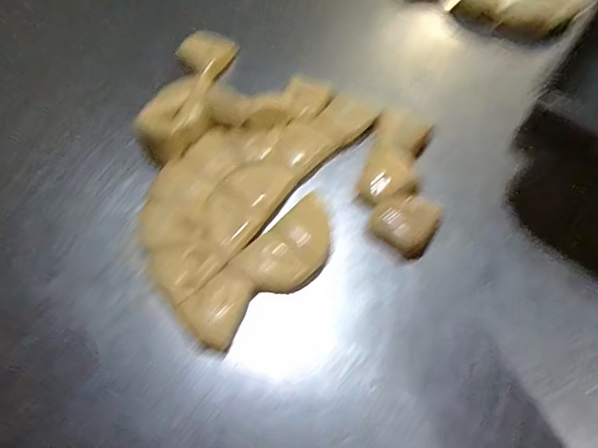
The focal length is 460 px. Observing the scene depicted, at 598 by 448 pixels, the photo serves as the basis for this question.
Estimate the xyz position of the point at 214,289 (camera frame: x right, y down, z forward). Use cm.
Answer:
(-7.1, 5.5, 38.2)

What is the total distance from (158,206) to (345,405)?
23.8cm

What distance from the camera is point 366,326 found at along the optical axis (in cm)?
37.4

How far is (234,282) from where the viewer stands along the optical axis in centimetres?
38.5

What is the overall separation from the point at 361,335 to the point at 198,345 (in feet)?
0.440

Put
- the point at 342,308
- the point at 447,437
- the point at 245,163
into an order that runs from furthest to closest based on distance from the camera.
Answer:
1. the point at 245,163
2. the point at 342,308
3. the point at 447,437

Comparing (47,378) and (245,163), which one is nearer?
(47,378)

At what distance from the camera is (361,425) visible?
341mm

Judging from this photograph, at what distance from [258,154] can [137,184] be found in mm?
121

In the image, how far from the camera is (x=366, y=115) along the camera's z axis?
1.513 feet

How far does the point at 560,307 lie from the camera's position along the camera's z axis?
38.1 cm

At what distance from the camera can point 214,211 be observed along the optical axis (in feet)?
1.355

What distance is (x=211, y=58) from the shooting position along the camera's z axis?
1.694ft

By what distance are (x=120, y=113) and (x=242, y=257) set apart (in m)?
0.276

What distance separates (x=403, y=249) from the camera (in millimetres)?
400

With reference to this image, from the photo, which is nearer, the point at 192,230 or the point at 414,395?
the point at 414,395

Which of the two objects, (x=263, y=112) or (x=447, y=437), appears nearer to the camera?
(x=447, y=437)

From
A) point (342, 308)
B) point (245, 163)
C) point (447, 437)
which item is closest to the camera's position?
point (447, 437)

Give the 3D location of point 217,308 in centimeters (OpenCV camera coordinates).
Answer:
(-6.8, 7.1, 37.6)

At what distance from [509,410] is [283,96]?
0.349 m

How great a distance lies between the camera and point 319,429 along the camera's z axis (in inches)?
13.39

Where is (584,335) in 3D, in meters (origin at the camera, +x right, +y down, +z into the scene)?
(0.230, 0.090, 0.369)

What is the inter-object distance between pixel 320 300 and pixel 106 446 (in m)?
0.203
